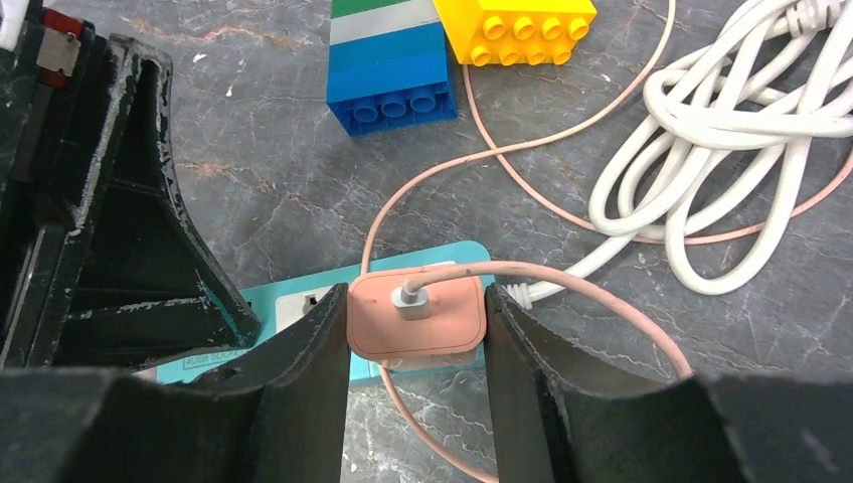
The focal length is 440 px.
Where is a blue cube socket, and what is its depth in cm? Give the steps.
Pixel: (389, 91)
Edge pixels: (327, 91), (450, 69)
Span in the image = sqrt((450 - 327)^2 + (91 - 69)^2) = 125 px
Real span: about 6.5 cm
Distance = focal length * real span / span in the image = 440 * 6.5 / 125 = 22.9 cm
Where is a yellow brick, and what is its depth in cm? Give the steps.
Pixel: (507, 32)
Edge pixels: (447, 33), (586, 33)
Span in the image = 586 - 447 = 139 px
Real span: about 7.0 cm
Distance = focal length * real span / span in the image = 440 * 7.0 / 139 = 22.2 cm
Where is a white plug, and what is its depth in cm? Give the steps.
Pixel: (409, 302)
Edge pixels: (393, 305), (429, 299)
Span in the image = sqrt((429 - 393)^2 + (305 - 299)^2) = 36 px
Real span: about 1.1 cm
Distance = focal length * real span / span in the image = 440 * 1.1 / 36 = 13.4 cm
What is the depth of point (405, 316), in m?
0.129
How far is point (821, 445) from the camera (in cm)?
3.2
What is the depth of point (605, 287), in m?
0.193
